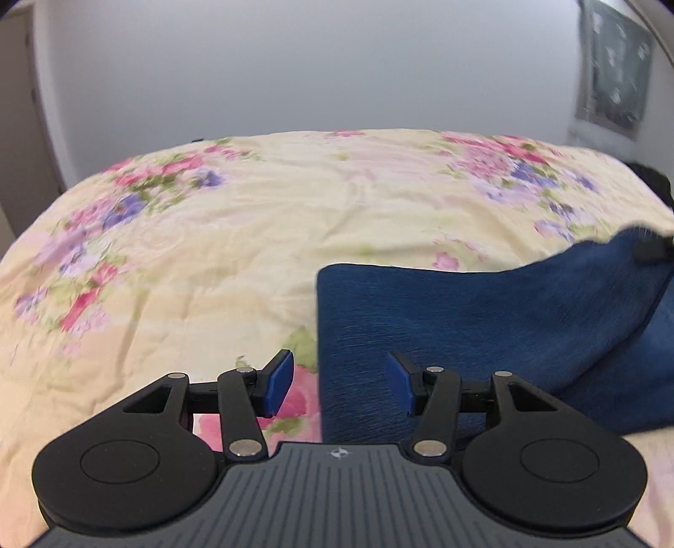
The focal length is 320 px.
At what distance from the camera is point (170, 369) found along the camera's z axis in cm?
24.8

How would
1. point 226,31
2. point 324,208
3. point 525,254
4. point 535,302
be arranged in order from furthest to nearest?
point 226,31
point 324,208
point 525,254
point 535,302

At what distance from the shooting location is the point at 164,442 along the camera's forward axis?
0.056m

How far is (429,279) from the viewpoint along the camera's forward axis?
28.6 centimetres

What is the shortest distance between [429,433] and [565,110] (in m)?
2.462

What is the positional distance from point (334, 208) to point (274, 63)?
1.573m

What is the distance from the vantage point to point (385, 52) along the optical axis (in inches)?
54.95

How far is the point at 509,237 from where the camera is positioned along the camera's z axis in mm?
375

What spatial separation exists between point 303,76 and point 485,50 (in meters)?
1.104

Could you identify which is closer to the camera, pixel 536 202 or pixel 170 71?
pixel 536 202

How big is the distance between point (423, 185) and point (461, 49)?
1.565 m

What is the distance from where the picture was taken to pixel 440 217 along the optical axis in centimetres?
41.8

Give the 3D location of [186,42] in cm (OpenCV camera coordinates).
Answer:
(-91.9, -145.1, 131.4)

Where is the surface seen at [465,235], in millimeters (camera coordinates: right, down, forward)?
(165, -61, 384)

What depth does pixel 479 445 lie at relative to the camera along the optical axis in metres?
0.058

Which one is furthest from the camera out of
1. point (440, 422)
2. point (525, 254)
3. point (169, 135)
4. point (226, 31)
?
point (169, 135)

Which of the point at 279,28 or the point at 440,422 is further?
the point at 279,28

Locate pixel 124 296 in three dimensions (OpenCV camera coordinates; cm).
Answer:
(-24.4, 1.5, 29.8)

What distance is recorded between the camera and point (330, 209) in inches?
16.93

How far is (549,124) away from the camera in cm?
160.1

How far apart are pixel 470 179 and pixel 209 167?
0.508 metres

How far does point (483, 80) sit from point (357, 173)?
5.297ft

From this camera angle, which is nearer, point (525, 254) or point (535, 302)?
point (535, 302)
